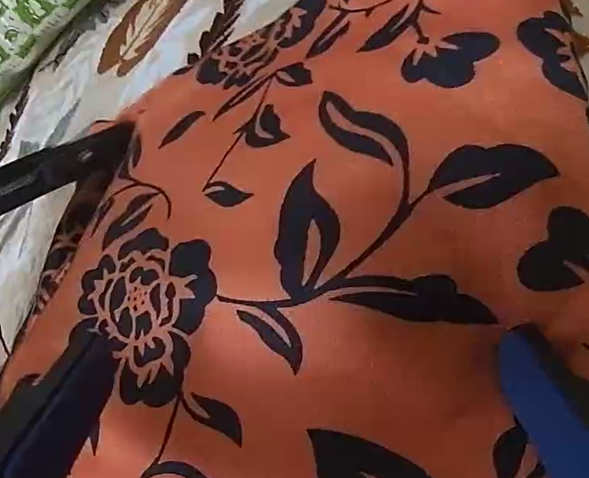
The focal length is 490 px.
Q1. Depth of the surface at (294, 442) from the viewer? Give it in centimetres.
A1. approx. 11.8 centimetres

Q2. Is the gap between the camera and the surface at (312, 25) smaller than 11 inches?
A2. yes

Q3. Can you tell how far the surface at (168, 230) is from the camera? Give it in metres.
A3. approx. 0.176 metres

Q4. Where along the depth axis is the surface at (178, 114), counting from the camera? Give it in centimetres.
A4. approx. 20.6 centimetres

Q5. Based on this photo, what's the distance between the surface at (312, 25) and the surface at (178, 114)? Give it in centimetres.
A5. approx. 7.1 centimetres

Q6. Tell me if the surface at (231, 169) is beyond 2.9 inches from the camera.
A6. yes

